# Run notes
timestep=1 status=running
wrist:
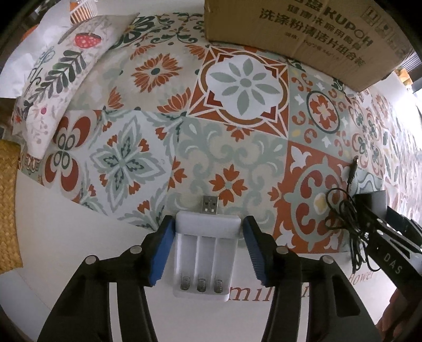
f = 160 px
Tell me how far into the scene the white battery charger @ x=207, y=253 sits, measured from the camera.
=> 11.5 centimetres
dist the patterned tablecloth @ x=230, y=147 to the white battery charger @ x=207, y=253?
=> 8.6 centimetres
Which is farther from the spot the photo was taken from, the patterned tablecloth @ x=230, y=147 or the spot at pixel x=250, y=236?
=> the patterned tablecloth @ x=230, y=147
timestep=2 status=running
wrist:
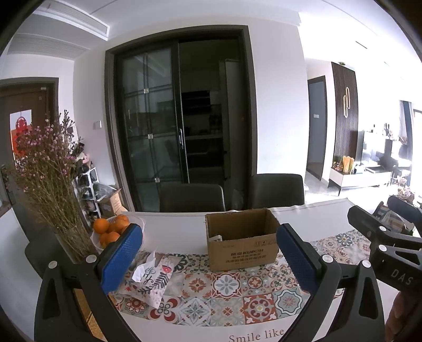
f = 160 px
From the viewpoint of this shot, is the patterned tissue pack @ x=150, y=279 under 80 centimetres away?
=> yes
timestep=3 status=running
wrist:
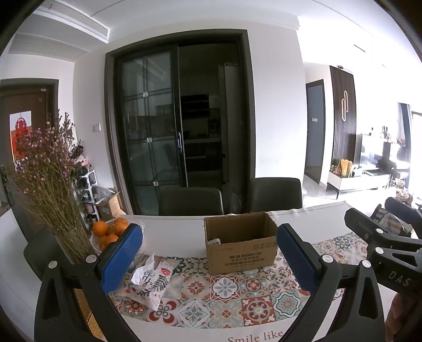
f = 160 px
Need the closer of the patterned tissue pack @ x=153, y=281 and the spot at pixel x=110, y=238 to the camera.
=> the patterned tissue pack @ x=153, y=281
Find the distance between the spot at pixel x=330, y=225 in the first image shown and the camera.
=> 12.6 centimetres
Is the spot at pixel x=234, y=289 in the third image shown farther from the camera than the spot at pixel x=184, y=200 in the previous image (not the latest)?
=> no
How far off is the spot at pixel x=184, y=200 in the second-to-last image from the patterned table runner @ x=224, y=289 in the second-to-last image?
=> 57.0 centimetres
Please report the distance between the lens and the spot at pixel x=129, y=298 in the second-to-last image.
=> 37.0 centimetres
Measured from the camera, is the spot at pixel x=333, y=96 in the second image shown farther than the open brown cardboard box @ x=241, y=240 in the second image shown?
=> yes
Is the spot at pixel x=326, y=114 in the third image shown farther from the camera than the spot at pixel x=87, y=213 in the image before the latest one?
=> yes
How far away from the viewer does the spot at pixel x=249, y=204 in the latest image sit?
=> 102.9 centimetres
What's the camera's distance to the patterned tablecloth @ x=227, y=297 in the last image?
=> 40.0 centimetres
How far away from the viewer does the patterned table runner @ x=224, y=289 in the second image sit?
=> 42.1 centimetres
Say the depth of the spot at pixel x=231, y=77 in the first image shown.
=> 13.5 centimetres
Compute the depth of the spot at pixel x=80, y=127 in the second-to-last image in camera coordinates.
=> 147.7 centimetres
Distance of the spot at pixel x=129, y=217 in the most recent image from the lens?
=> 85.6 centimetres
